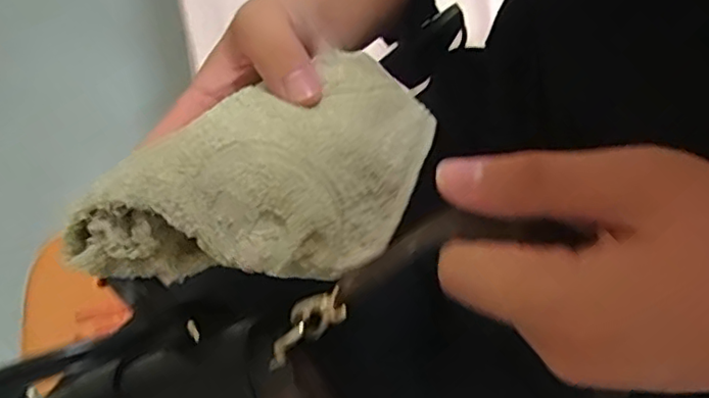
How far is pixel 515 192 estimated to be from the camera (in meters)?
0.204

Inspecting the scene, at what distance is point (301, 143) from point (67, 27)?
6.049 ft

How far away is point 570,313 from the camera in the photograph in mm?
188

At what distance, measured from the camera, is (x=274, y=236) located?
10.25 inches

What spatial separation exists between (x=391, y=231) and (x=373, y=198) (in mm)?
17

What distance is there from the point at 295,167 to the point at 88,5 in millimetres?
1920

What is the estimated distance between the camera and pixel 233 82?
0.305 m

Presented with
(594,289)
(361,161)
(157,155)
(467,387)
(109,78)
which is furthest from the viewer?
(109,78)

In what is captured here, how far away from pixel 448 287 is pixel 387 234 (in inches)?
3.05

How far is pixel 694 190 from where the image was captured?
18.9 cm

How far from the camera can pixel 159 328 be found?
348mm

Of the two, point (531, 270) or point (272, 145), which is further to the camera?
point (272, 145)

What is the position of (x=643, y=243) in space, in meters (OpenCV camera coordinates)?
(0.085, 0.013, 0.188)

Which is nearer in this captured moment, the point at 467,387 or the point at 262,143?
the point at 262,143

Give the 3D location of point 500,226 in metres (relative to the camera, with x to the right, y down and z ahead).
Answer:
(0.048, 0.009, 0.210)

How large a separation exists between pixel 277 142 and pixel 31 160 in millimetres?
1217

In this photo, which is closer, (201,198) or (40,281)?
(201,198)

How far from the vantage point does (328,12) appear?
0.362 meters

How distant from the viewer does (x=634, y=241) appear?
0.189 meters

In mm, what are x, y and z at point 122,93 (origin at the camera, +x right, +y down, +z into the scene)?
(-738, -336, 2030)

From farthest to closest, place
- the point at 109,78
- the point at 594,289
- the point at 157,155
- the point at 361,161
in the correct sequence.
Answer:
the point at 109,78 > the point at 361,161 > the point at 157,155 > the point at 594,289

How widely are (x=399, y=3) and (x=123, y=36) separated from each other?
1.861m

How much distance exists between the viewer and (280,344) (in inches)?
11.40
